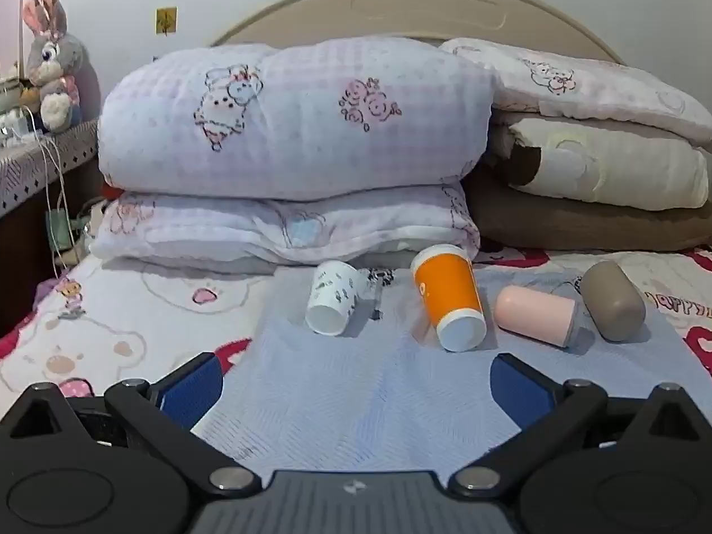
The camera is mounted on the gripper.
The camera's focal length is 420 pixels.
[request] If an object at the centre and the pink cylinder at (542, 316) were listed from left to right, would the pink cylinder at (542, 316) be listed before or after the centre object?
[reply] after
[request] If arms enter from the left and right edges of the photo and the nearer arm always does the grasp, should the right arm take the pink cylinder at (542, 316)?
[reply] yes
